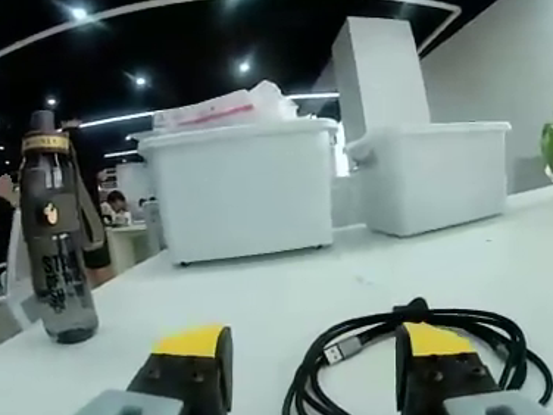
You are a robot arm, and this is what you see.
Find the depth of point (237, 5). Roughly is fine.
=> about 275 cm
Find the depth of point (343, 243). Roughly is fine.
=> about 70 cm
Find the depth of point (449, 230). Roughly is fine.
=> about 61 cm
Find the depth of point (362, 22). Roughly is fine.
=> about 267 cm
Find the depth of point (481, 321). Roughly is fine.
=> about 18 cm
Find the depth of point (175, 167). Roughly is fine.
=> about 61 cm
